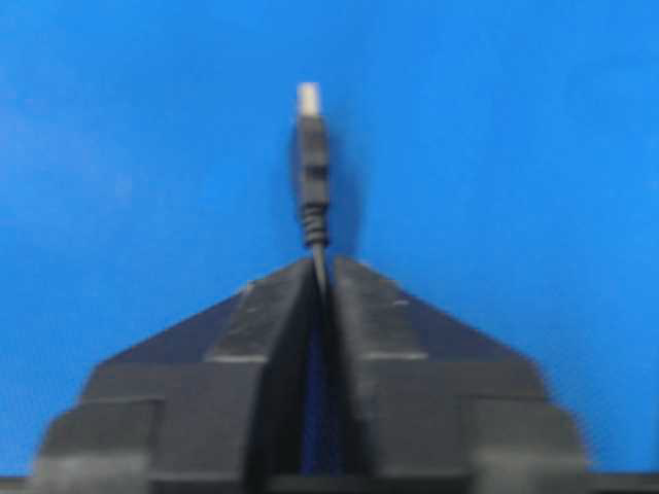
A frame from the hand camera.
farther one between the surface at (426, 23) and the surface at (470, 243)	surface at (426, 23)
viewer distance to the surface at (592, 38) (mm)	208
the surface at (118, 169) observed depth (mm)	182
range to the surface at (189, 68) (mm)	200
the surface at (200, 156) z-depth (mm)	184
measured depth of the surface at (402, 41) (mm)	206
